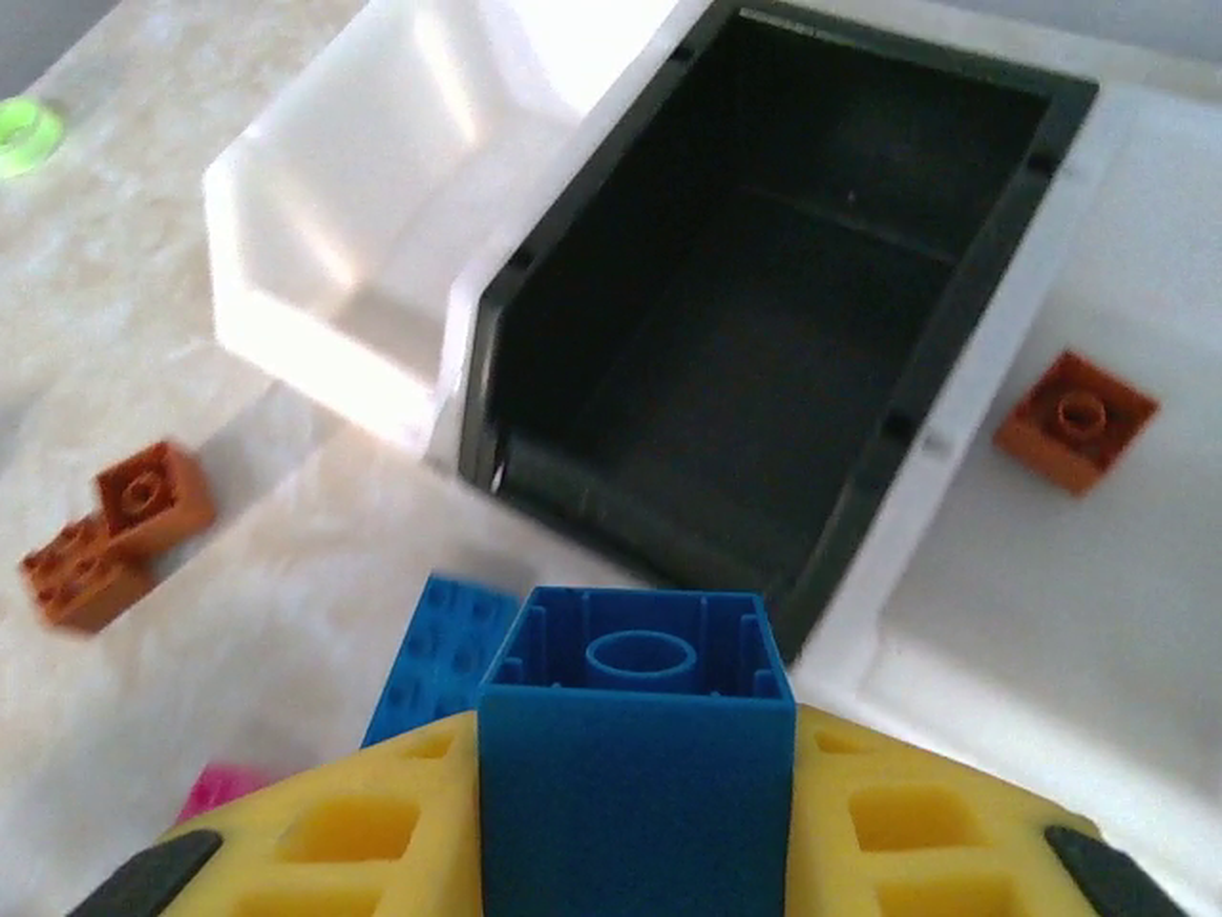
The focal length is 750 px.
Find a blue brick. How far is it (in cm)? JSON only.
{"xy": [634, 725], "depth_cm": 7.3}
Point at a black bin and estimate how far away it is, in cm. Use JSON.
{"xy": [722, 335], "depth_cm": 28.3}
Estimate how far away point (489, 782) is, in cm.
7.4
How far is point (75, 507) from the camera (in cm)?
30.5
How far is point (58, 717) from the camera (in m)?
0.27
